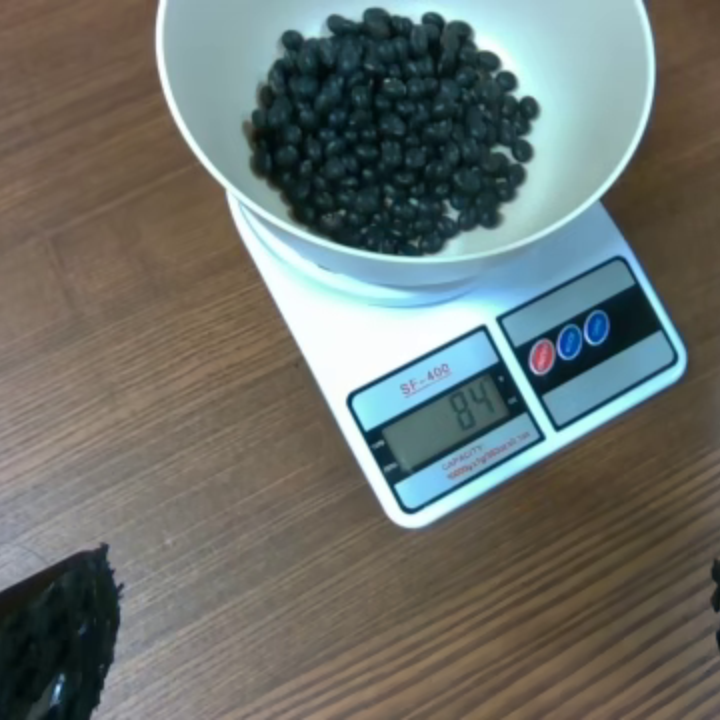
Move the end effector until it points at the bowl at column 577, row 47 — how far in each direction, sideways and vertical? right by 5.8cm, up by 7.2cm
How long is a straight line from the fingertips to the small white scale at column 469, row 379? 18.2cm
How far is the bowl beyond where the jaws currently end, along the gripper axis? 22.2cm
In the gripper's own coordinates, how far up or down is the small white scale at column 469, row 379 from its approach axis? down by 5.5cm
